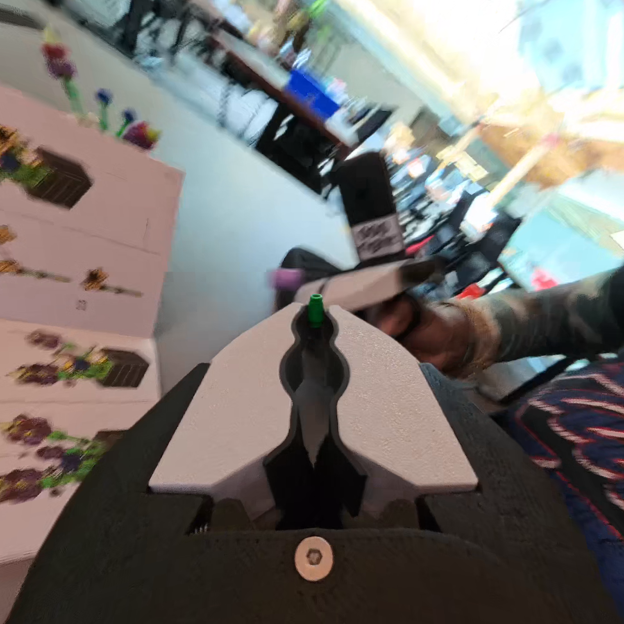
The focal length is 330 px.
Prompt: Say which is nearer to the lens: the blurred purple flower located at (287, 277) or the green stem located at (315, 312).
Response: The green stem, I think.

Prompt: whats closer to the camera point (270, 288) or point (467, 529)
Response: The closer one is point (467, 529).

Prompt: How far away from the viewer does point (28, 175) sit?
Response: About 6.2 inches.

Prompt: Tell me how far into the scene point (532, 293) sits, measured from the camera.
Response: I'd estimate 15.4 inches.

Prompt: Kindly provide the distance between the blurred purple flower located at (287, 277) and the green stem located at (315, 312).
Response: About 5.4 inches apart.

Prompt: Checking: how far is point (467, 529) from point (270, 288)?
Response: Around 11.1 inches.

